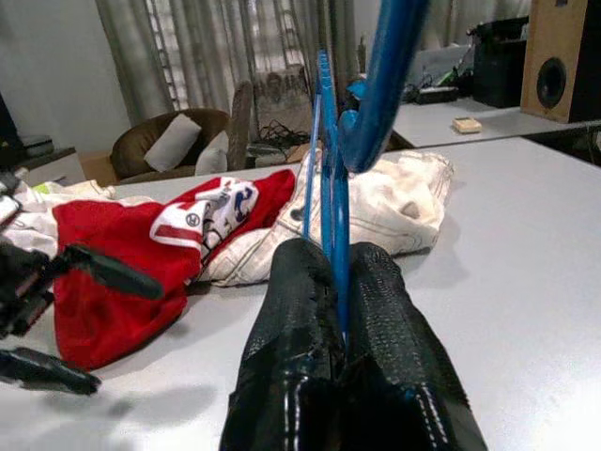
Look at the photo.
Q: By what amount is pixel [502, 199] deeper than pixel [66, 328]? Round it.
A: 7 in
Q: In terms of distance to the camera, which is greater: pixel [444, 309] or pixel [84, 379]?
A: pixel [444, 309]
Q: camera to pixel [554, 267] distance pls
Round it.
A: 15 in
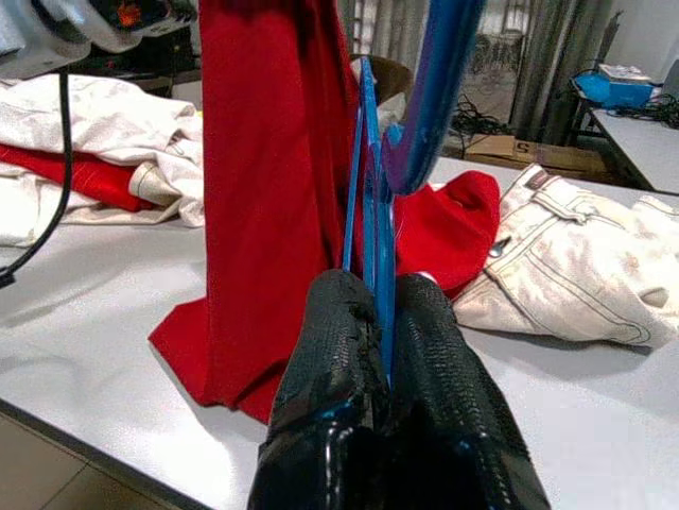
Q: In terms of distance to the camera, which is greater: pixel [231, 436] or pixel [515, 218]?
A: pixel [515, 218]
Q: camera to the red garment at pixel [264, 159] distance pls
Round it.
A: 9 in
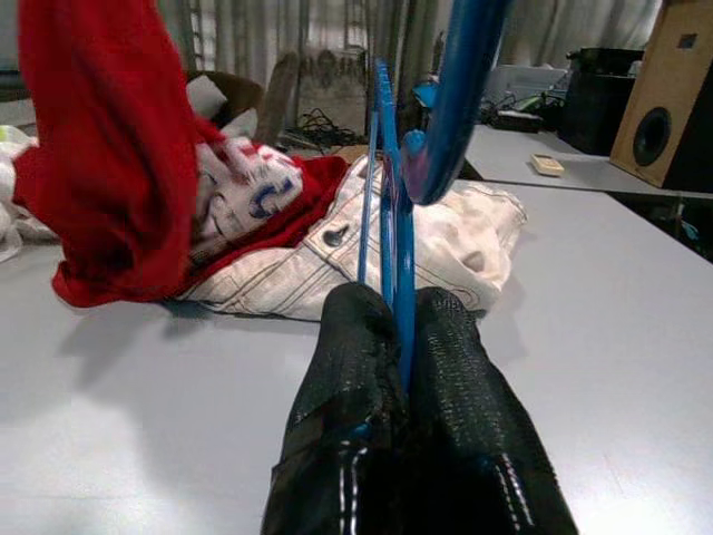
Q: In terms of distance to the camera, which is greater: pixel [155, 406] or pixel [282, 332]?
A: pixel [282, 332]
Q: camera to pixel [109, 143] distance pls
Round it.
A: 11 in
